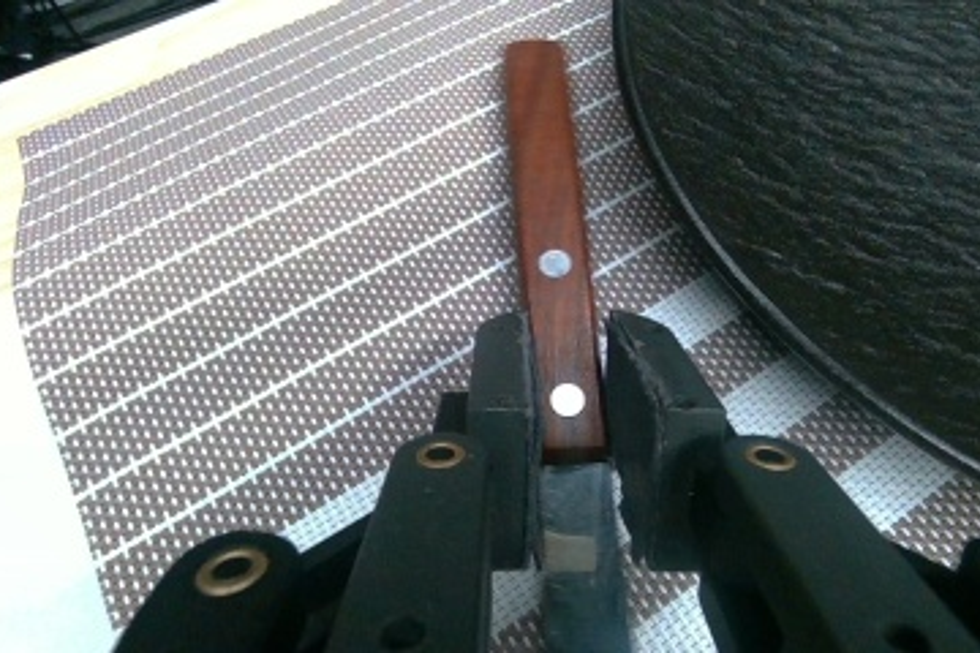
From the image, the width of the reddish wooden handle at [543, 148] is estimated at 1 centimetre.
